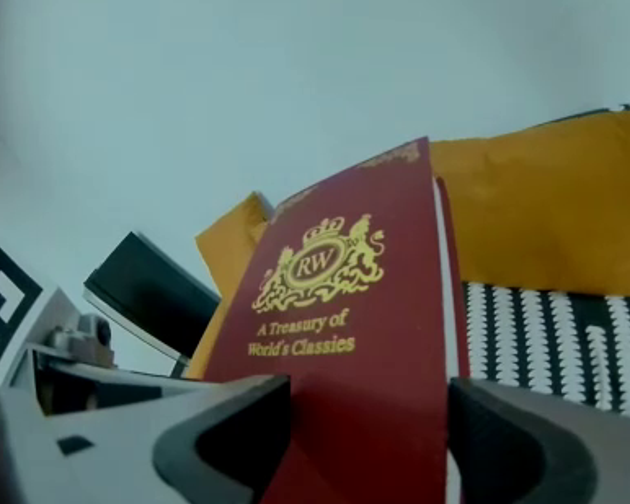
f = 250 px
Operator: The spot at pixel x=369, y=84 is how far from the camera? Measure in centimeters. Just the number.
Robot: 49.6
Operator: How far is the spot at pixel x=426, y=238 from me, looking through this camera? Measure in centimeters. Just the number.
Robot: 10.0
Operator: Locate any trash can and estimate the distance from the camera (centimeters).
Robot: Not in this picture.
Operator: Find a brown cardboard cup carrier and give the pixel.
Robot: Can't see any brown cardboard cup carrier.
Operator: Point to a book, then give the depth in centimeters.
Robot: x=345, y=405, 8.5 cm
